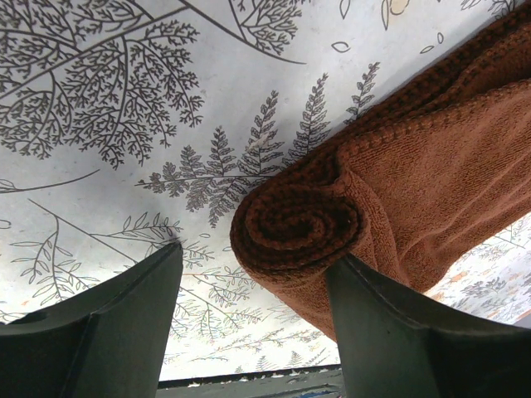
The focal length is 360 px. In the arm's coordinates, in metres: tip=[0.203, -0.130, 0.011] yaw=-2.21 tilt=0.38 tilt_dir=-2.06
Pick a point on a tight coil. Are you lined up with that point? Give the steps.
Tight coil: at (294, 232)
Going straight down, the gripper lands at: (251, 249)
Gap right in the picture ≈ 0.012 m
Gap up in the picture ≈ 0.020 m
Picture right, in the arm's axes = (cos(yaw), sin(yaw)) = (cos(-2.21), sin(-2.21)) = (-0.597, -0.803)
Picture up, in the arm's axes = (-sin(yaw), cos(yaw)) = (0.803, -0.597)
Move = gap right × picture right + gap up × picture up = 0.012 × (-0.597, -0.803) + 0.020 × (0.803, -0.597) = (0.009, -0.022) m
New position = tip + move = (0.203, -0.130) + (0.009, -0.022) = (0.212, -0.152) m
Length of the move = √(0.009² + (-0.022)²) = 0.024 m
Lined up (within 0.02 m)? 0.024 ≥ 0.02, so no
